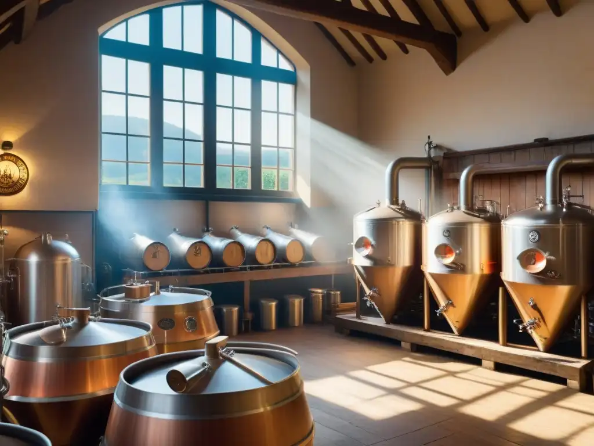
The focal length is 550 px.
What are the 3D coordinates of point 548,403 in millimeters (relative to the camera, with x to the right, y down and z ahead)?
(2152, 1546, 4703)

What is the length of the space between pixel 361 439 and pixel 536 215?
2.88 m

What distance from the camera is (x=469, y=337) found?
6.32m

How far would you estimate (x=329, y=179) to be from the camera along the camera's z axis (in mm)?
9938

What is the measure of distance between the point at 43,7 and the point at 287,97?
14.1 feet

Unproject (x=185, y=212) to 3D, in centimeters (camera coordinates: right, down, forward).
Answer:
(-174, -17, 861)

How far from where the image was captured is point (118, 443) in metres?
1.91

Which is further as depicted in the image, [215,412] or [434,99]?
[434,99]

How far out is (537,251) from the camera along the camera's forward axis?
534 centimetres

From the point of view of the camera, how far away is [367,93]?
33.1 feet

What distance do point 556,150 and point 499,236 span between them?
1.71 metres

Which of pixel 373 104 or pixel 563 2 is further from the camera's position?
pixel 373 104

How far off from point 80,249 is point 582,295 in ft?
19.5

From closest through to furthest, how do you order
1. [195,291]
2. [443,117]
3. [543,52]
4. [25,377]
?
[25,377] → [195,291] → [543,52] → [443,117]

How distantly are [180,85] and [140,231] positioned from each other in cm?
243

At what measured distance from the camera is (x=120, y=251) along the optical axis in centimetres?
748

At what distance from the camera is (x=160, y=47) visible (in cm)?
849

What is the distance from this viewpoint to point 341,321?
751 centimetres

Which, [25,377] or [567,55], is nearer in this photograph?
[25,377]

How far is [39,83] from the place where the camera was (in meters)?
7.11

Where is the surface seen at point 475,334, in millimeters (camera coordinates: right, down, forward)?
(2118, 1326, 6527)

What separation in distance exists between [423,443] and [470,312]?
2618mm

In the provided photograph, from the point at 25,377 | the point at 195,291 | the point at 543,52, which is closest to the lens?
the point at 25,377
